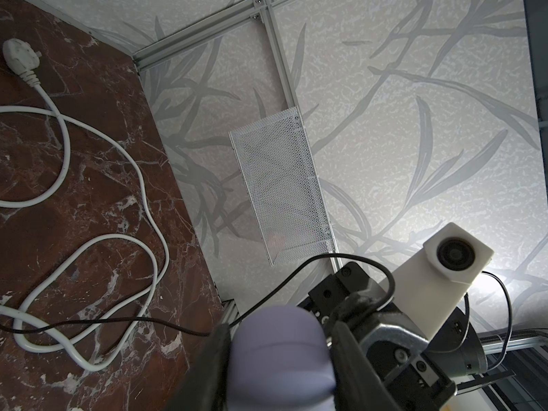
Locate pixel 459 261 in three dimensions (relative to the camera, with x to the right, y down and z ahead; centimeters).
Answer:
(13.0, 3.7, 15.6)

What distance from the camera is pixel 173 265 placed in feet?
1.796

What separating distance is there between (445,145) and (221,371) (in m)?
0.738

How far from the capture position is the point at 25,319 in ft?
0.890

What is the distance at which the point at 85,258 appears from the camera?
36.7 centimetres

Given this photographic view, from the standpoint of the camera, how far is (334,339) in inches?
3.40

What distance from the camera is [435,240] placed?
163 millimetres

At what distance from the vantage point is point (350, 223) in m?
0.677

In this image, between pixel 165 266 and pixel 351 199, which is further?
pixel 351 199

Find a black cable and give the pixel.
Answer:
(340, 254)

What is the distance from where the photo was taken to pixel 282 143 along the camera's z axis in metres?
0.643

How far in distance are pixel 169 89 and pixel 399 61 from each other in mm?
640

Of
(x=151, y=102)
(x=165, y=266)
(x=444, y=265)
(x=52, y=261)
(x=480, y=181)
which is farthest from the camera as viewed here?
(x=151, y=102)

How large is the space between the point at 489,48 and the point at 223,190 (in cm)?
77.9

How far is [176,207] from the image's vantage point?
0.620 meters

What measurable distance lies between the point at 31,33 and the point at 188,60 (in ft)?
1.119

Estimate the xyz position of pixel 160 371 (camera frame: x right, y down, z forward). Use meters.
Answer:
(-0.211, 0.292, 0.440)
